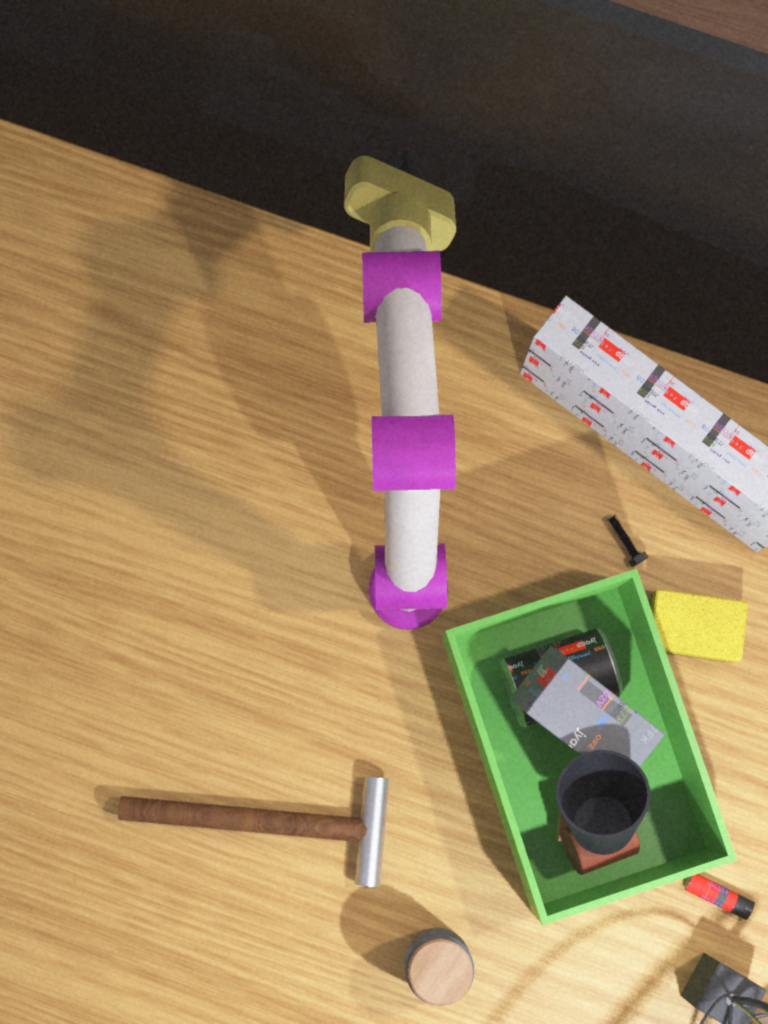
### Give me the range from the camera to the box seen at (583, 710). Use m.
1.76 metres

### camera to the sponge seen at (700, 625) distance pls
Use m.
1.86 metres

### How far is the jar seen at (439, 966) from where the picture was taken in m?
1.76 metres

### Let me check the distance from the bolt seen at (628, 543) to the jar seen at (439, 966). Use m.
0.48 metres

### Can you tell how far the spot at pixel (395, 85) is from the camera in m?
1.75 metres

